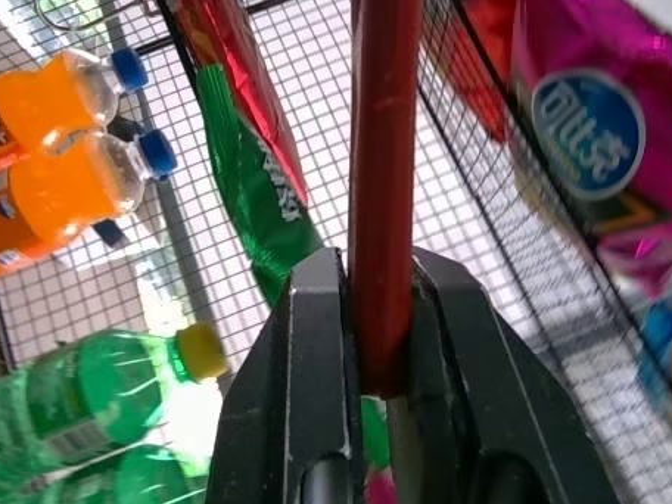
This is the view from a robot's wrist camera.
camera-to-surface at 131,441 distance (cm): 28.9
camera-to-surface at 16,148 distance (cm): 37.1
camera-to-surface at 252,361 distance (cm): 7.0
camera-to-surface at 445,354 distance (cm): 7.2
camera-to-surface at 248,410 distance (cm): 6.5
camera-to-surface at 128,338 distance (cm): 30.7
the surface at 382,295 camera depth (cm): 7.4
